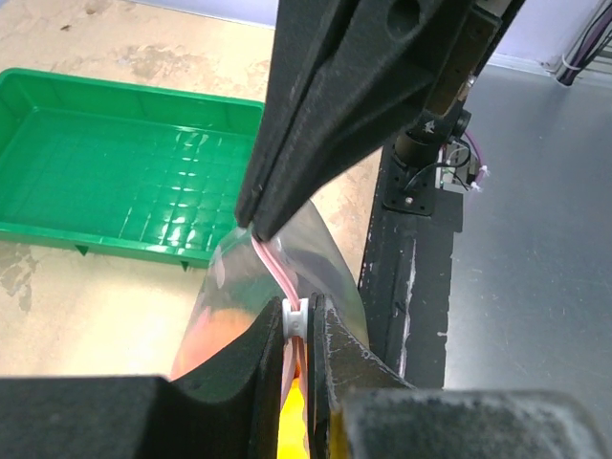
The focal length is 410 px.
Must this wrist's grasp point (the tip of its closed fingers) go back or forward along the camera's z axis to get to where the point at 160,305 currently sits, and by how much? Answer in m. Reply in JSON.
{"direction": "forward", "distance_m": 0.337}

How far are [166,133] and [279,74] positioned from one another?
1.774 feet

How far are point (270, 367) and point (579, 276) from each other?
22.35 inches

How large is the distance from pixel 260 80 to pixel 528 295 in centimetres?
51.3

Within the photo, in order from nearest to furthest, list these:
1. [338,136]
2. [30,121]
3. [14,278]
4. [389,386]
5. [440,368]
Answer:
[389,386]
[338,136]
[440,368]
[14,278]
[30,121]

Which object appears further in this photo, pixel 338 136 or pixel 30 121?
pixel 30 121

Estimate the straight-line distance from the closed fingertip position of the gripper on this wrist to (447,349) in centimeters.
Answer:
37.3

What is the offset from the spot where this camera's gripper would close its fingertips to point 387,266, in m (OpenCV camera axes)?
(0.104, 0.021, 0.368)

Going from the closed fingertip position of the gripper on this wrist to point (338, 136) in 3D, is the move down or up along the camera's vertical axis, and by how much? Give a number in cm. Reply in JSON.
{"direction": "up", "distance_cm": 5.3}

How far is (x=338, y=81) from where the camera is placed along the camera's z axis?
10.9cm

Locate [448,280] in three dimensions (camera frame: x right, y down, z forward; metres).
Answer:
(0.179, 0.064, 0.506)

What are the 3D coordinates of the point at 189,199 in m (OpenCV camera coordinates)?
(-0.154, -0.040, 0.555)

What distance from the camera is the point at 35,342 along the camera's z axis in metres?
0.46

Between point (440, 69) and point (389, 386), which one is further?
point (440, 69)

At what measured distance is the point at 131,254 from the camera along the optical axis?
49.0 cm

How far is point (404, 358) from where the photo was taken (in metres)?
0.46

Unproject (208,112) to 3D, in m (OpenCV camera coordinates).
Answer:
(-0.135, -0.164, 0.584)

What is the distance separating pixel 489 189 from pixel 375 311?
0.842 feet

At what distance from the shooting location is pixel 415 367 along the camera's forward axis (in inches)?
17.82

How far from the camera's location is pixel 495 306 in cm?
49.2

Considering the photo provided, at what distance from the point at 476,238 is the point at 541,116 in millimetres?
285

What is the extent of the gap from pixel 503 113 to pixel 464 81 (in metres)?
0.61

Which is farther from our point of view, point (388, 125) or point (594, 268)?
point (594, 268)

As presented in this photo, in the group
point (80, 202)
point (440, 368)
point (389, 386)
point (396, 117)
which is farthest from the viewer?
point (80, 202)

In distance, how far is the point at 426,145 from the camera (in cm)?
52.1

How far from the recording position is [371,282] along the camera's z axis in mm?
505

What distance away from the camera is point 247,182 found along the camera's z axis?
131 millimetres
